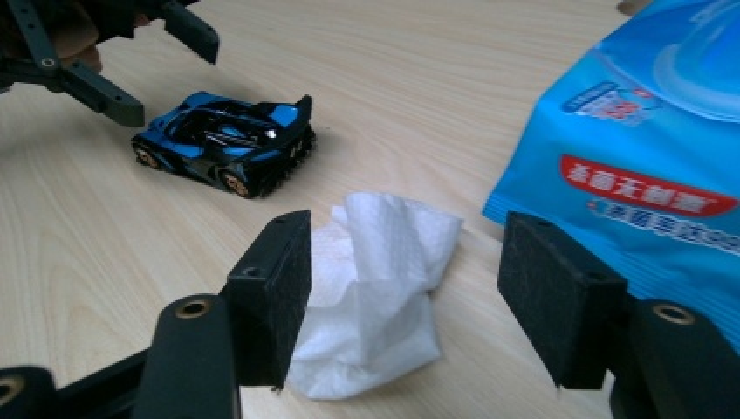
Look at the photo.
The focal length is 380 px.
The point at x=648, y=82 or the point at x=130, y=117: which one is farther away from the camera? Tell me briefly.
The point at x=130, y=117, I'd say.
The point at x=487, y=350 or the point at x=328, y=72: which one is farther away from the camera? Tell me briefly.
The point at x=328, y=72, I'd say.
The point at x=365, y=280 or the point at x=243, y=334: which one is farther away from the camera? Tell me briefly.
The point at x=365, y=280, I'd say.
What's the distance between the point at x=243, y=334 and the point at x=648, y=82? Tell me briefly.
Straight line: 176 mm.
